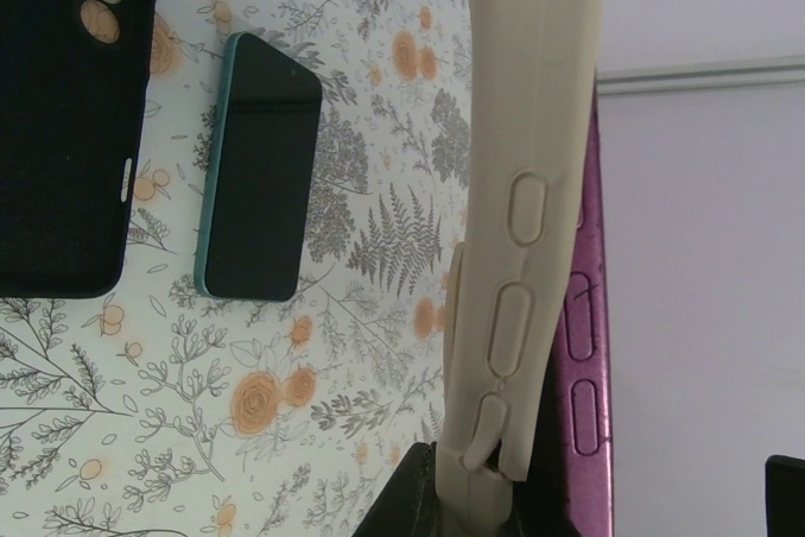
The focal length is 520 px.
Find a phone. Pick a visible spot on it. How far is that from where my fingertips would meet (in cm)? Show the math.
Where the fingertips would meet: pixel (469, 469), depth: about 9.5 cm
Phone: pixel (259, 171), depth: about 29.4 cm
Forward = object depth - fingertip depth = 29.4 - 9.5 = 19.9 cm
Right of the fingertips: about -11.7 cm
Down from the fingertips: about -9.9 cm
Distance = sqrt(forward^2 + right^2 + down^2) = sqrt(19.9^2 + (-11.7)^2 + (-9.9)^2) = 25.1 cm
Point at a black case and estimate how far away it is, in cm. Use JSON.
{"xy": [49, 86], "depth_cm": 20.0}
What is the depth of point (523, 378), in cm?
6.2
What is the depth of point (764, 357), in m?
0.696
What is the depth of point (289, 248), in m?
0.321
